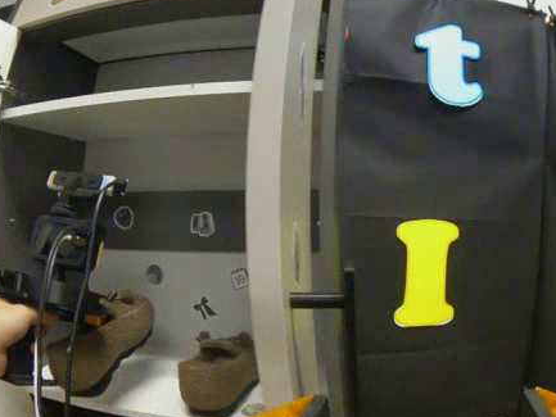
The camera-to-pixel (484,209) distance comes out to 1.049m.
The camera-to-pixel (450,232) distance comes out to 1.055m.
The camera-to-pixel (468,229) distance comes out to 1.054m.
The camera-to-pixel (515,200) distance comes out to 1.043m.
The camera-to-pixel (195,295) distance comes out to 0.765m.
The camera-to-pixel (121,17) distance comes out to 0.532m.
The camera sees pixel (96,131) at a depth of 0.698m.
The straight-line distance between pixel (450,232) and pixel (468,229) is 0.057m.
